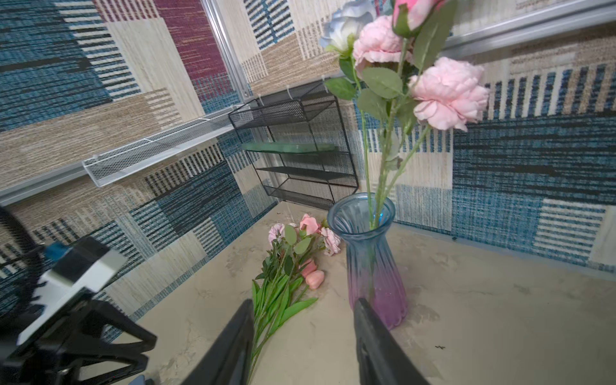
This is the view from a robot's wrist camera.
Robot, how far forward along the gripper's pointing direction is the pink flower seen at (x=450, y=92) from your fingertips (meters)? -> Along where the gripper points, the separation between its tips and the pink flower seen at (x=450, y=92) is 0.168 m.
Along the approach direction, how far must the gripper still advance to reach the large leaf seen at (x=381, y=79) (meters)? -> Along the tool axis, the large leaf seen at (x=381, y=79) sits beyond the tool tip by 0.211 m.
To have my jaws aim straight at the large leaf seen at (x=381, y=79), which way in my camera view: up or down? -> To line up on the large leaf seen at (x=381, y=79), the camera view shows the gripper should go up.
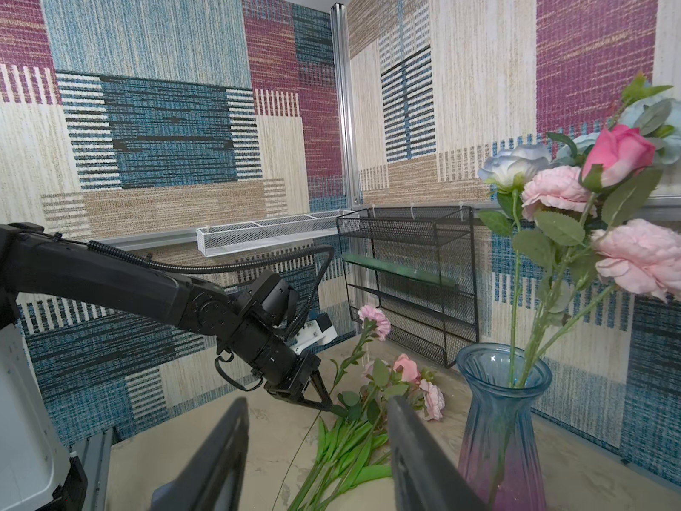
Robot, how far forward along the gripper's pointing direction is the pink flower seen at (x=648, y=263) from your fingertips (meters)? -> Along where the gripper points, the separation between its tips and the pink flower seen at (x=648, y=263) is 0.170 m.
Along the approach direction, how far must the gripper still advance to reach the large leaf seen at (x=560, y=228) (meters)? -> Along the tool axis, the large leaf seen at (x=560, y=228) sits beyond the tool tip by 0.231 m.
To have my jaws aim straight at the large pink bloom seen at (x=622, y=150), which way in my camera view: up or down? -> To line up on the large pink bloom seen at (x=622, y=150), the camera view shows the gripper should go up.
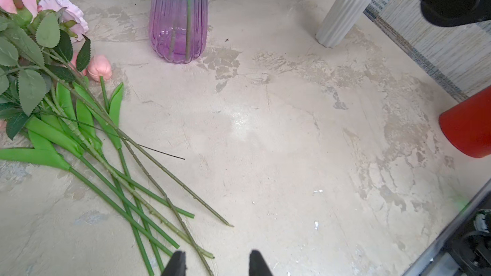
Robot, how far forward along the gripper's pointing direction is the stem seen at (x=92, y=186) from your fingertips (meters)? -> Along where the gripper points, the separation between its tips and the stem seen at (x=92, y=186) is 0.171 m.
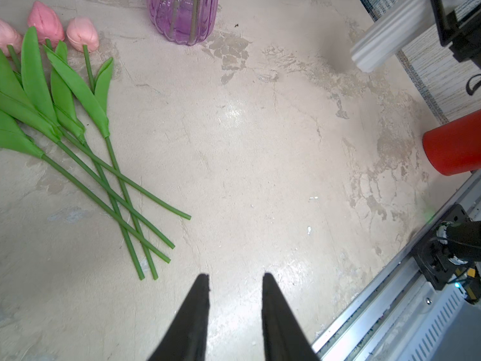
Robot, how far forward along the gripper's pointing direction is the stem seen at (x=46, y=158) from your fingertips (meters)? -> Along where the gripper points, the separation between its tips and the stem seen at (x=46, y=158) is 0.150 m.
